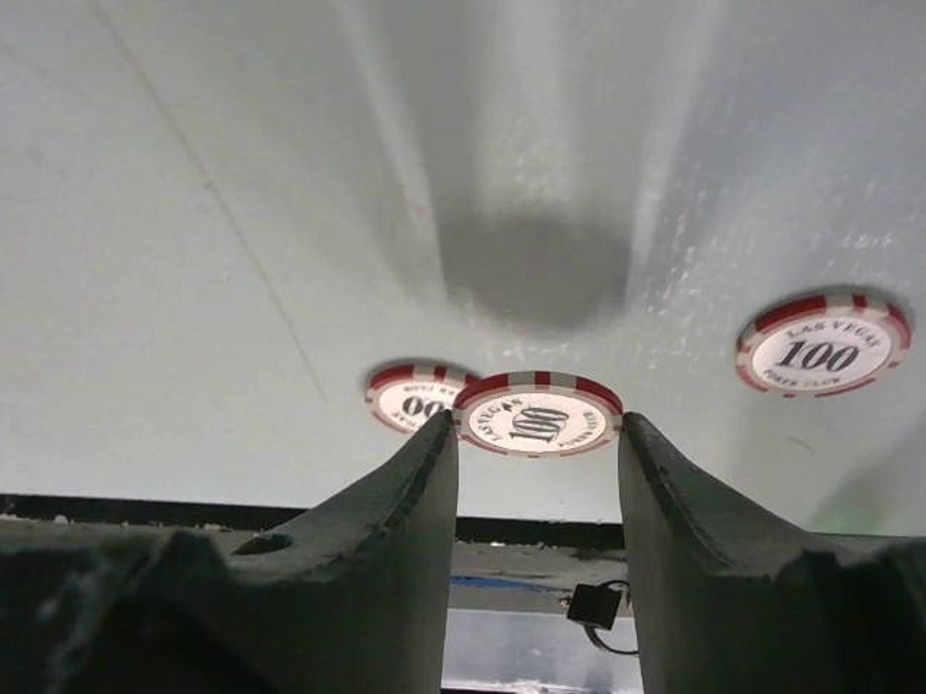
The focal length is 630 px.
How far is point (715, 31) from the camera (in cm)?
9.1
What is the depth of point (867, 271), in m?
0.131
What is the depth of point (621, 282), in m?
0.138
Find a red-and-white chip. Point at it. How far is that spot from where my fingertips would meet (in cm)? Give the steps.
Where the fingertips would meet: at (539, 422), depth ≈ 14.9 cm
Red-and-white chip: at (828, 340), depth ≈ 14.8 cm
Forward = object depth - fingertip depth = 14.8 - 14.9 = -0.1 cm
Right of the fingertips ≈ 6.9 cm
Down from the fingertips ≈ -2.0 cm
Distance = sqrt(forward^2 + right^2 + down^2) = sqrt((-0.1)^2 + 6.9^2 + (-2.0)^2) = 7.2 cm
